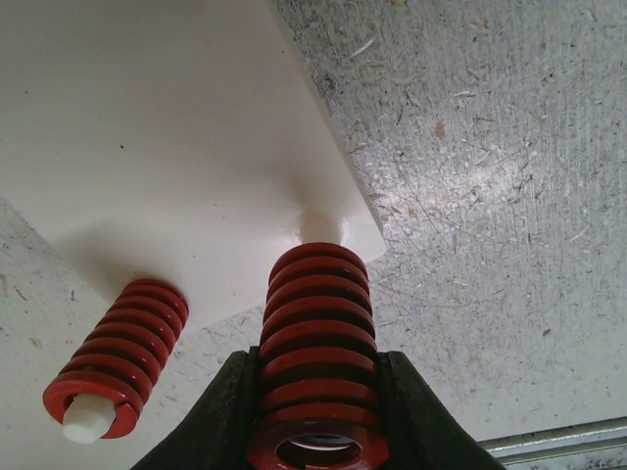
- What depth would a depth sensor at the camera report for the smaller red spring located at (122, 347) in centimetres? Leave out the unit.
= 12.5
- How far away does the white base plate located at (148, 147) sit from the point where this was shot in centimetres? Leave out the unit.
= 12.9
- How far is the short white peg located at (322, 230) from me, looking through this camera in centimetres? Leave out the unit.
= 14.2
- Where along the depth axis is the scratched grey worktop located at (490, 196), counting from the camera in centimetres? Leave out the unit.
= 15.0
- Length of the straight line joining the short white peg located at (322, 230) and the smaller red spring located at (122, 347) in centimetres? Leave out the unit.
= 7.8
